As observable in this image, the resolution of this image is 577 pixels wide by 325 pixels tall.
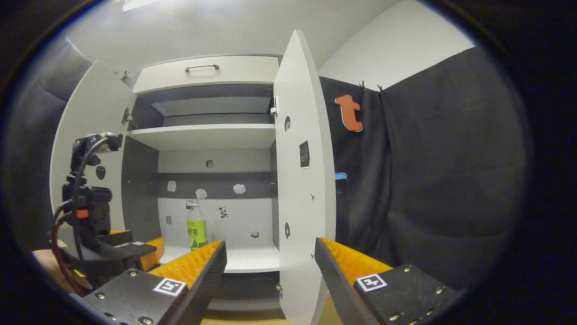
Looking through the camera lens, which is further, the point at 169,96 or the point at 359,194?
the point at 359,194

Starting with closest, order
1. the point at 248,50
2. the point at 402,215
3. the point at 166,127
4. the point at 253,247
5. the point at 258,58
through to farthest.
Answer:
the point at 166,127 → the point at 258,58 → the point at 253,247 → the point at 402,215 → the point at 248,50

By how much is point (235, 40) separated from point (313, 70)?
5.930 ft

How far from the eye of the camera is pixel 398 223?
88.3cm

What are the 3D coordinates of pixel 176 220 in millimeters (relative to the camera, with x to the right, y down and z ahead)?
(-474, 282, 591)

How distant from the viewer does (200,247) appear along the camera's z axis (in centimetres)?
44.2

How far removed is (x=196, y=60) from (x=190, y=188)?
1.871 ft

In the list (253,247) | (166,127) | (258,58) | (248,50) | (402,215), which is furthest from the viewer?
(248,50)

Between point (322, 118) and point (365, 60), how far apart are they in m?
1.635

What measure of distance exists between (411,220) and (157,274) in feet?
3.811

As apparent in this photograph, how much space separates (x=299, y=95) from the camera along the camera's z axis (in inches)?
10.87

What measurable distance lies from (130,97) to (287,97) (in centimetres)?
47.9

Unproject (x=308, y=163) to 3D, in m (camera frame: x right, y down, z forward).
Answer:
(0.029, 0.001, 0.250)

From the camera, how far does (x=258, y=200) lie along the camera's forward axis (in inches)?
27.71

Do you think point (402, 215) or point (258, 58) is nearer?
point (258, 58)

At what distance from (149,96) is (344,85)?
1.101 m

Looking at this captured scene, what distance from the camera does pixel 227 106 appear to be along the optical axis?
0.638 m

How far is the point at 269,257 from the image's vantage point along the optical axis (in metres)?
0.515

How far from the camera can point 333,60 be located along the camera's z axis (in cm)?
174.6

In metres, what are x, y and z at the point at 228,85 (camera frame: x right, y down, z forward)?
(-0.177, -0.274, 0.467)

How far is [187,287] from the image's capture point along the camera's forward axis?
0.057 metres

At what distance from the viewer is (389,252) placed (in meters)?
0.894

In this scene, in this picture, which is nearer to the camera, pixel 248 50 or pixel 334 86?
pixel 334 86
